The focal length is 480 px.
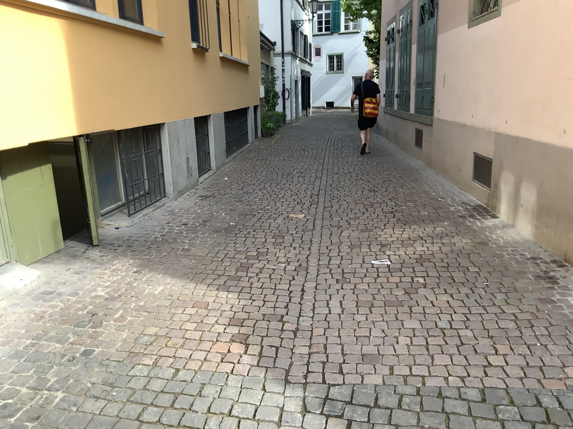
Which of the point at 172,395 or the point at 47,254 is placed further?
the point at 47,254

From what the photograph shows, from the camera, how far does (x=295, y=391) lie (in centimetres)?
241

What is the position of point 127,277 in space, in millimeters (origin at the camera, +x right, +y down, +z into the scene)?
(-1230, 499, 3793)

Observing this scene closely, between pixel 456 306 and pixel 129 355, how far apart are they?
83.3 inches

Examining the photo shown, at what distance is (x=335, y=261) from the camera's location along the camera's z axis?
418cm

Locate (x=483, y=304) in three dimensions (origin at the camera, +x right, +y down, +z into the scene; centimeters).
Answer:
(137, 61, 322)

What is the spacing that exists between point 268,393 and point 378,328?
0.92 m

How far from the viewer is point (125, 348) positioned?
9.04 feet

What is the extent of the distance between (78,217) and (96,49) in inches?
63.2

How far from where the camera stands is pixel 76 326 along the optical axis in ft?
9.78

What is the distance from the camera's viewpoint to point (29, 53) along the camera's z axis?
3494 millimetres

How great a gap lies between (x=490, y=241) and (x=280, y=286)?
2131mm

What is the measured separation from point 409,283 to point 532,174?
5.89 feet

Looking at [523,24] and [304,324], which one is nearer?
[304,324]

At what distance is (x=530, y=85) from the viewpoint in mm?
4473

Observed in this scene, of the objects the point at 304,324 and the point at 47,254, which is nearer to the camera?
the point at 304,324

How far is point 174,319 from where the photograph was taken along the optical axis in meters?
3.12

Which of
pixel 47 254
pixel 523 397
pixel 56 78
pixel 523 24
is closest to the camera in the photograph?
pixel 523 397

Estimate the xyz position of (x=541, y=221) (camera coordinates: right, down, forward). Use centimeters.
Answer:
(227, 6, 416)

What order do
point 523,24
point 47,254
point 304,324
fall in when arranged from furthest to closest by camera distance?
1. point 523,24
2. point 47,254
3. point 304,324

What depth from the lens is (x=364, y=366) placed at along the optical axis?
261cm

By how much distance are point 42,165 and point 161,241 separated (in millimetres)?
1257

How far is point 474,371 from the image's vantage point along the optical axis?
2.50m
